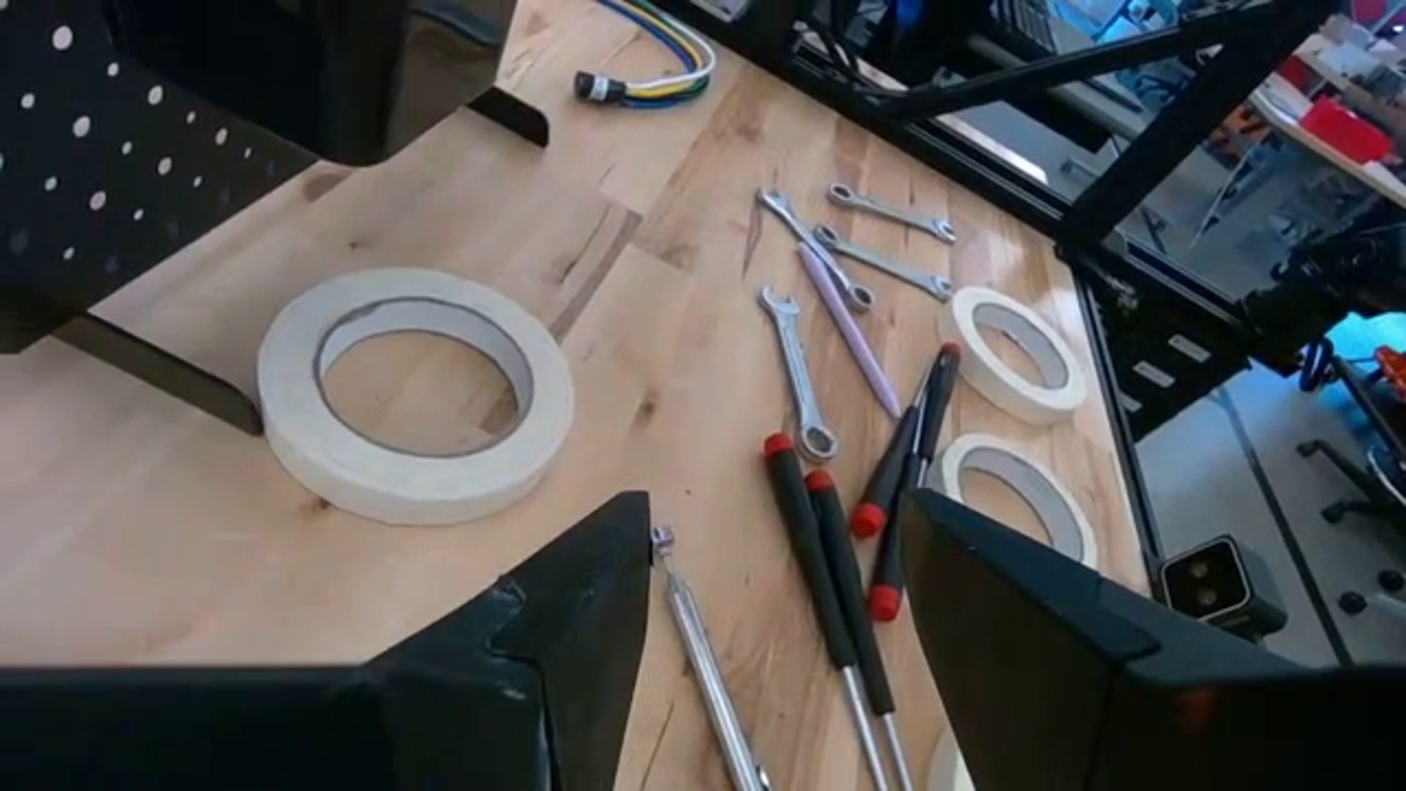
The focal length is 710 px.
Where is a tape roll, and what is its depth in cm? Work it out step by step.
Pixel: (398, 486)
Edges: (260, 396), (572, 396)
Span in the image = 572 - 260 = 312 px
True span ≈ 11.1 cm
Depth = focal length × true span / span in the image = 710 × 11.1 / 312 = 25.3 cm
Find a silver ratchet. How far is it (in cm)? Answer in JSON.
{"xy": [842, 194], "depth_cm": 57.1}
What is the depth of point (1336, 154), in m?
2.584
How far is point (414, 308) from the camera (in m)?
0.299
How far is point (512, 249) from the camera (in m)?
0.367
